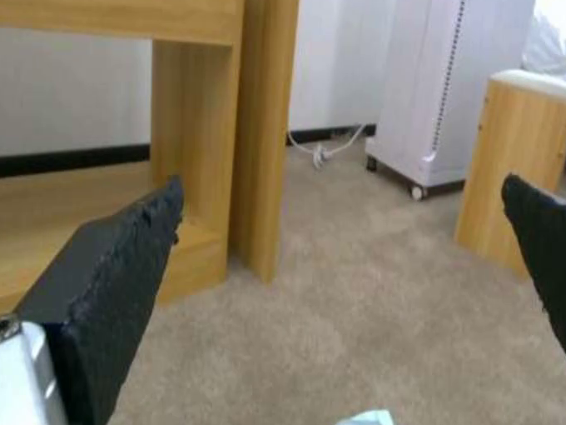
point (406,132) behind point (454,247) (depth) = 26 cm.
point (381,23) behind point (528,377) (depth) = 113 cm.
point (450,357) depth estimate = 83 cm.
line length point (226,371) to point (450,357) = 46 cm.
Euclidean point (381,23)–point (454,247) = 105 cm.
